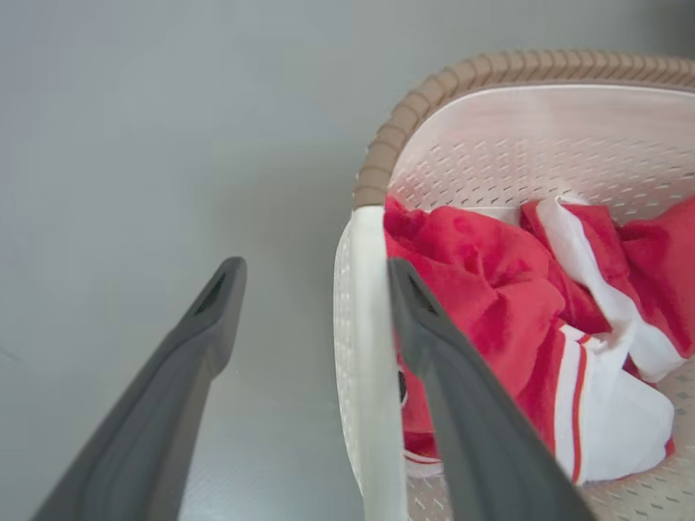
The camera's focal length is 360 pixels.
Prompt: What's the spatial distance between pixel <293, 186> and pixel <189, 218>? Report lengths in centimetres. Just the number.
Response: 7.1

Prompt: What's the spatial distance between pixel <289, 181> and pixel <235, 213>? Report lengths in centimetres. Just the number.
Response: 4.2

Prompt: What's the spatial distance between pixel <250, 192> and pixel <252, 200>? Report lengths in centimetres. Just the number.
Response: 0.5

